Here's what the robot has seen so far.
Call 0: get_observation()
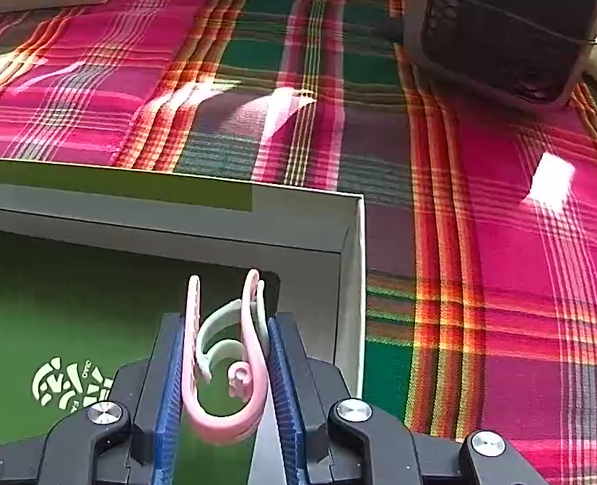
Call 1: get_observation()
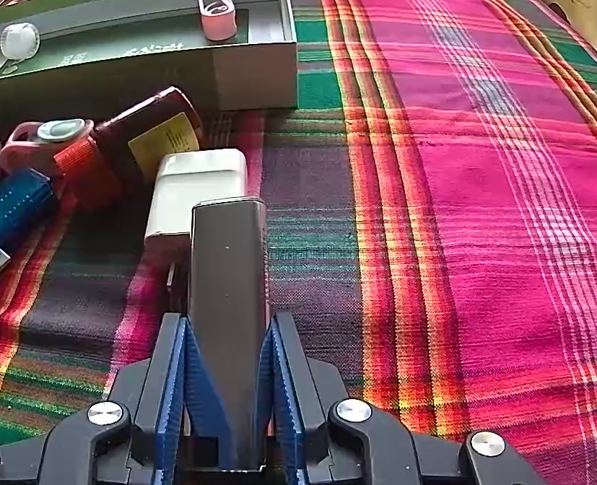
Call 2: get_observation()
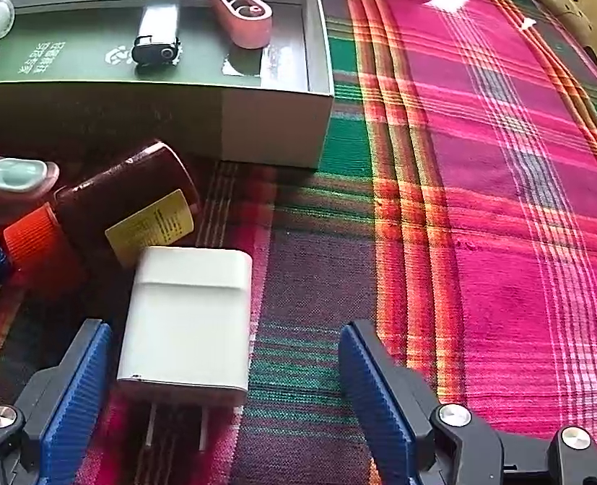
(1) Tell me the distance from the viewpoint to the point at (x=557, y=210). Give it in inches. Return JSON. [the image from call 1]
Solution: {"result_in": 6.6}
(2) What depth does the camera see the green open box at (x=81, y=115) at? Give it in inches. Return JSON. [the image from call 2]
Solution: {"result_in": 5.7}
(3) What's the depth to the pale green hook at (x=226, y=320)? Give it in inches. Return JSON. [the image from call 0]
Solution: {"result_in": 5.0}
